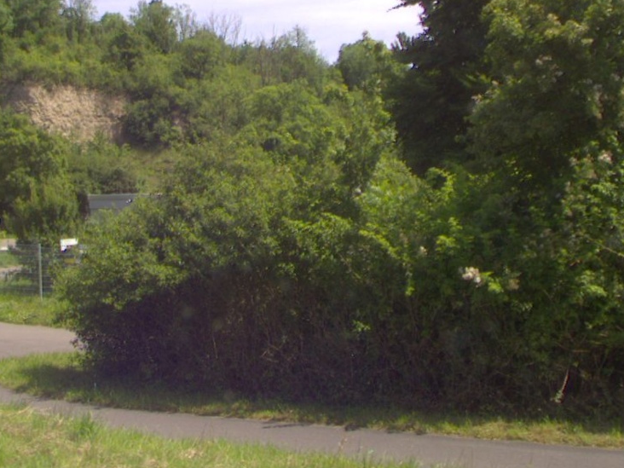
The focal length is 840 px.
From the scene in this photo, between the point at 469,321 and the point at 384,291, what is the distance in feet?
4.23

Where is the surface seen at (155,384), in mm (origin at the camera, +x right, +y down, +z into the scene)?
(-2843, 2632, 14942)

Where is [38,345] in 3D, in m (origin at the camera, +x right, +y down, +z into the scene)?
(-7.78, 3.09, 22.96)

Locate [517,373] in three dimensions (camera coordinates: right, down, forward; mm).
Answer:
(2815, 1893, 12512)

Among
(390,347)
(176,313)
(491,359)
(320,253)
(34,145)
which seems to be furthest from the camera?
(34,145)

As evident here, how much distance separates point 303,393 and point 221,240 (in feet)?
9.90

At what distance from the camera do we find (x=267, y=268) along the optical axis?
1354cm

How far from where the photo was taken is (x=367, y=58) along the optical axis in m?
13.7

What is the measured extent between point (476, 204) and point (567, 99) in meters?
2.22

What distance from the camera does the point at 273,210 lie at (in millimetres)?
13979

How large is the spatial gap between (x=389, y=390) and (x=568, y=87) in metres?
4.75

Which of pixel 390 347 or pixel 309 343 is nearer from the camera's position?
pixel 390 347

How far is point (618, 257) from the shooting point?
1150 cm

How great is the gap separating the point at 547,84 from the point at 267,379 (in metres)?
5.88

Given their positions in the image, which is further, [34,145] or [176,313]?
[34,145]

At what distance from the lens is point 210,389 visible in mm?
13991

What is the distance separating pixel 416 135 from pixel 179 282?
11316mm

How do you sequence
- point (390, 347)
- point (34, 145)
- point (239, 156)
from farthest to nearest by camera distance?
point (34, 145), point (239, 156), point (390, 347)

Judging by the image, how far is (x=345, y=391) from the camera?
12.8m

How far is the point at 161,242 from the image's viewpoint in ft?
51.7

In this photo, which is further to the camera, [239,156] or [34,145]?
[34,145]

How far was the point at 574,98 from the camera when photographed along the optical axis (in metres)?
12.1

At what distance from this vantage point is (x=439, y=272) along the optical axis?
12.1 meters
